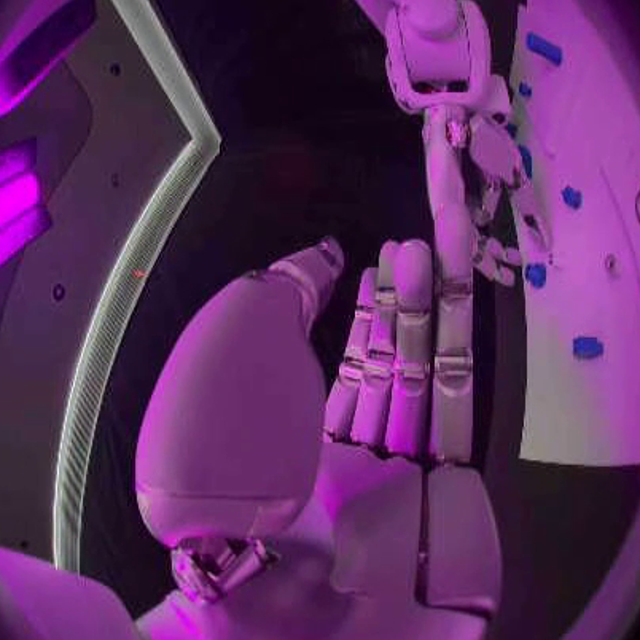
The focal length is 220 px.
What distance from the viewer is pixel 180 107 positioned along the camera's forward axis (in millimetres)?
1075

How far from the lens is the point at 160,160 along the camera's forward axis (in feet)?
3.393

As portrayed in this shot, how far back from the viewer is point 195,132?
4.173 ft

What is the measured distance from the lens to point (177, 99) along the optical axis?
102.4cm

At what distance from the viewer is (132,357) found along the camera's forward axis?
0.782 m

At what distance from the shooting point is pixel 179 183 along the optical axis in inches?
46.34

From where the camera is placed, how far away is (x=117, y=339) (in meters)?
0.777

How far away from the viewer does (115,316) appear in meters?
0.779

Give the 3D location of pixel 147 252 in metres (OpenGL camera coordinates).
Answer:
(-0.971, 0.305, -0.965)

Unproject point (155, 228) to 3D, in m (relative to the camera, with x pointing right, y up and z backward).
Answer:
(-0.972, 0.435, -1.016)

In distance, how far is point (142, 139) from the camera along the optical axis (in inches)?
34.00
